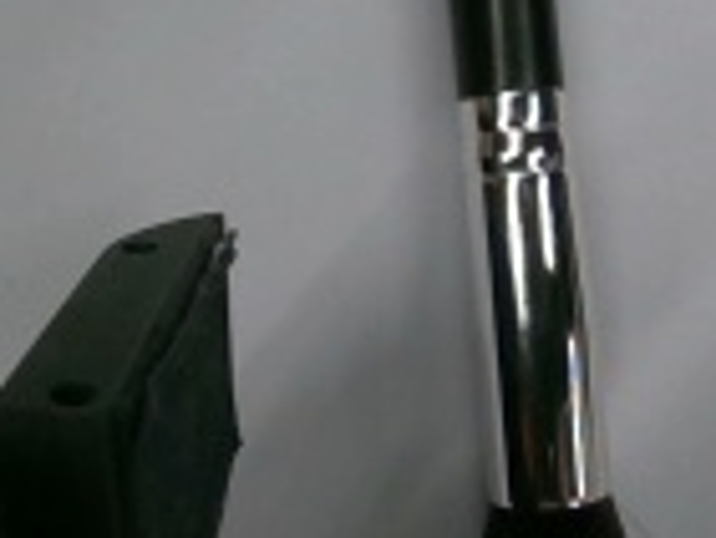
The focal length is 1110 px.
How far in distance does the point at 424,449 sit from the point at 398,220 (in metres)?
0.027

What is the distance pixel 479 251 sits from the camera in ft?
0.398

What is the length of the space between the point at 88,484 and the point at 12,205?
0.061 metres

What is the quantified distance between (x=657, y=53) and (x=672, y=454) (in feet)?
0.155

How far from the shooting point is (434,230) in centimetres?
12.7

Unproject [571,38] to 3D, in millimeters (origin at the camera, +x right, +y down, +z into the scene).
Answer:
(25, -27, 126)

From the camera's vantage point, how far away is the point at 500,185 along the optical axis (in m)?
0.119

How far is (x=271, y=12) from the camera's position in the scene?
12.5cm

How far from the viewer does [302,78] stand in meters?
0.126

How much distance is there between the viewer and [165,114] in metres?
0.125

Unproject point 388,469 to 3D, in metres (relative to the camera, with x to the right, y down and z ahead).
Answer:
(0.004, 0.023, 0.128)

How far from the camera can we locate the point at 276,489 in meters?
0.128

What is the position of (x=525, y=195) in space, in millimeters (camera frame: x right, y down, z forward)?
(18, -8, 118)

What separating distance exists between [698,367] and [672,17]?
1.62 inches

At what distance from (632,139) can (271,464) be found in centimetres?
5.6

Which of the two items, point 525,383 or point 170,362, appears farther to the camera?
point 525,383

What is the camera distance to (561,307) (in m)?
0.119

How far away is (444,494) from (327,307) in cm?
2.6

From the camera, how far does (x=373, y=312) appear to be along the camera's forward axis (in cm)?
12.7
